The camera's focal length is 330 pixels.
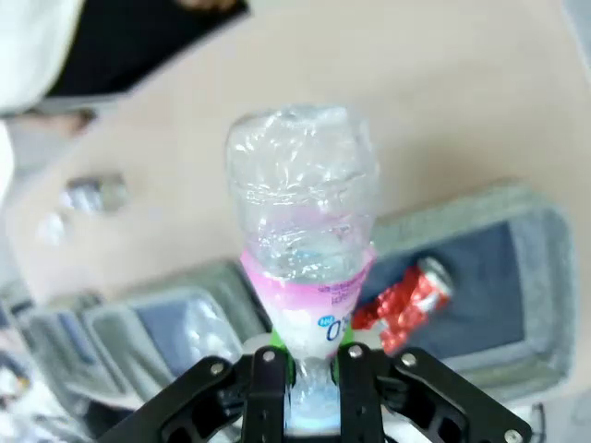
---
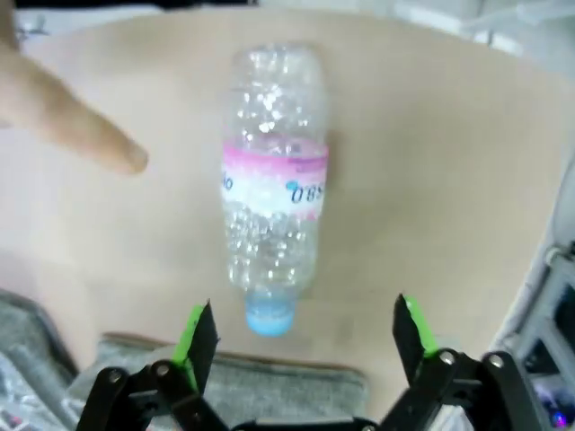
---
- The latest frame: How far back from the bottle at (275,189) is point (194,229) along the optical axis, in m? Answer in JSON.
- {"value_m": 0.070}
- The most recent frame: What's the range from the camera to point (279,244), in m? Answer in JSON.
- {"value_m": 0.174}
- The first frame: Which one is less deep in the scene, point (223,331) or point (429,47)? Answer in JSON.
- {"value": "point (429,47)"}
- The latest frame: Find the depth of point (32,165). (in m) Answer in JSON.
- {"value_m": 0.221}
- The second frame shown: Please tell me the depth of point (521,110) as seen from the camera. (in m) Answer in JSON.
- {"value_m": 0.165}
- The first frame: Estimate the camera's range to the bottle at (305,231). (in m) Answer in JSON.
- {"value_m": 0.089}
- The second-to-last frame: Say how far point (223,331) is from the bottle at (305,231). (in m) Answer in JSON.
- {"value_m": 0.374}
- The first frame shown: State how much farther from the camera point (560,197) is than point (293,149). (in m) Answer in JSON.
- {"value_m": 0.192}
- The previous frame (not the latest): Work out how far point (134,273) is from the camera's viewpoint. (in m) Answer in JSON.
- {"value_m": 0.517}
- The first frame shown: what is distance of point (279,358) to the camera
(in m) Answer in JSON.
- {"value_m": 0.102}
